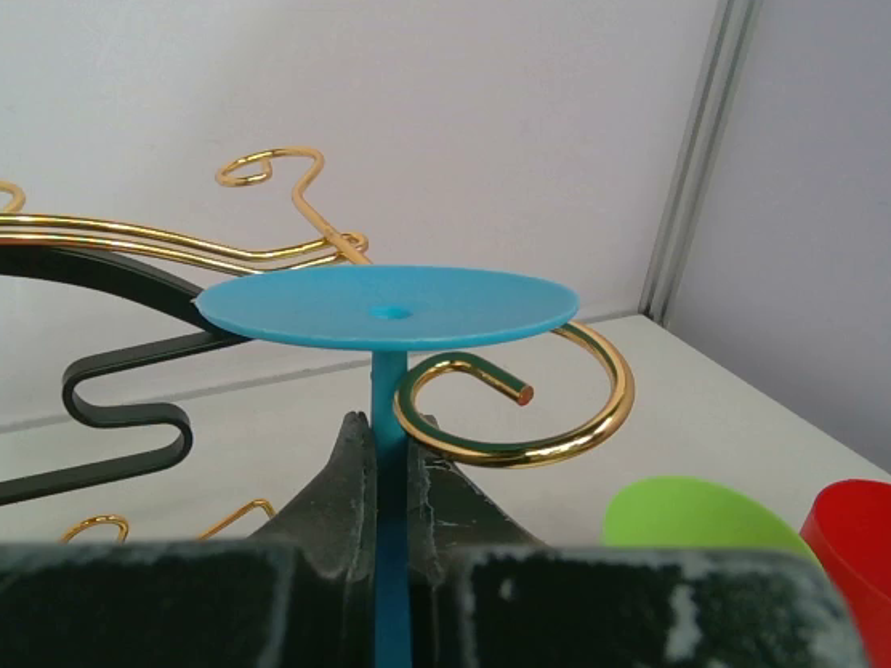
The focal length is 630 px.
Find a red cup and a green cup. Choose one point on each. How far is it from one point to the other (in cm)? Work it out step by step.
Red cup: at (858, 529), depth ≈ 27.8 cm
Green cup: at (662, 513), depth ≈ 27.9 cm
Offset across the image ≈ 8.9 cm
Depth offset = 27.9 − 27.8 = 0.1 cm
Total distance = √(offset across the image² + depth offset²) = √(8.9² + 0.1²) = 8.9 cm
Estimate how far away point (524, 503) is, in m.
0.50
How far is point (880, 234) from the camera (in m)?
0.57
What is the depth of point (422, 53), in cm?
54.8
